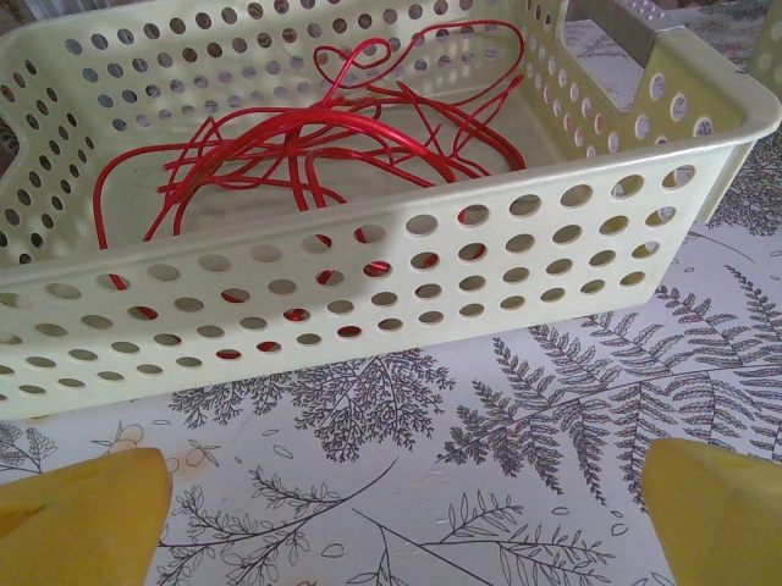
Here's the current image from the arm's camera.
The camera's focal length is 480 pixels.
Align with the pale yellow basket near (582, 231): left or right?
Answer: Right
How far ahead, along the approach direction, is the pale yellow basket near (582, 231) from the gripper fingers?
Answer: About 6.9 centimetres
Which way, up or down in the wrist camera picture, should the jaws move so they point straight at the pale yellow basket near (582, 231)?
Answer: Up
